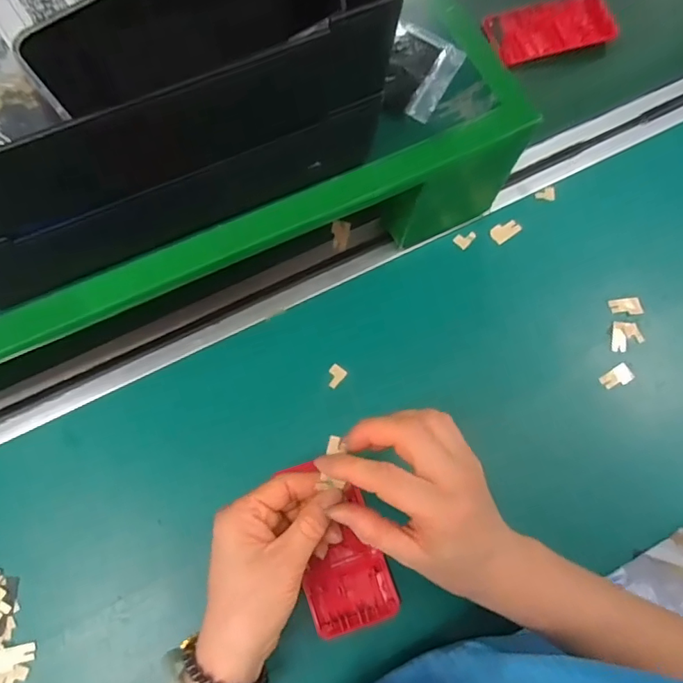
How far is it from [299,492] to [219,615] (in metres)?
0.080

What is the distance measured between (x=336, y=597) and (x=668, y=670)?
0.654ft

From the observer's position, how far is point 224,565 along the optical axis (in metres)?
0.265

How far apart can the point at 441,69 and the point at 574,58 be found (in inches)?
10.51

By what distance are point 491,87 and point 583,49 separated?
0.241 metres

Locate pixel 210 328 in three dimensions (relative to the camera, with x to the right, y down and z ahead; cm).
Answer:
(-10.9, -0.7, 42.1)

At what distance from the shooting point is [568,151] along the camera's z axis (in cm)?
51.8

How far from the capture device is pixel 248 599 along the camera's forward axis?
255mm

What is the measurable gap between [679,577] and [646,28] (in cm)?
72.8

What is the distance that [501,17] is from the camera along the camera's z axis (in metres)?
0.572

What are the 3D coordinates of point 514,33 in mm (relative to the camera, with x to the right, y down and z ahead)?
(166, -294, 563)

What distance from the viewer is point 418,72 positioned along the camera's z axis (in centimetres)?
38.9

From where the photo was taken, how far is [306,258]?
0.455 metres

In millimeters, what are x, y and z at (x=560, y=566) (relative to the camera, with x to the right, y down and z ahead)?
(129, 136, 301)

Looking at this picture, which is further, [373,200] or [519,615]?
[373,200]

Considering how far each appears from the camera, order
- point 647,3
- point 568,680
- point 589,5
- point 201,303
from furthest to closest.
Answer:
1. point 647,3
2. point 589,5
3. point 201,303
4. point 568,680

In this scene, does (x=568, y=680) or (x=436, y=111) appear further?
(x=436, y=111)

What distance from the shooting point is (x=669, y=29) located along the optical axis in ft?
2.570

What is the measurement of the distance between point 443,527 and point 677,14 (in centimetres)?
81.3

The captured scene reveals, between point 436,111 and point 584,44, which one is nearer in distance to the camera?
point 436,111

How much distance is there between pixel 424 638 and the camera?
360 millimetres

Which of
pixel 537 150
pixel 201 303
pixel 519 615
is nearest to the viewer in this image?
pixel 519 615

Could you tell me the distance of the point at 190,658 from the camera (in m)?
0.256
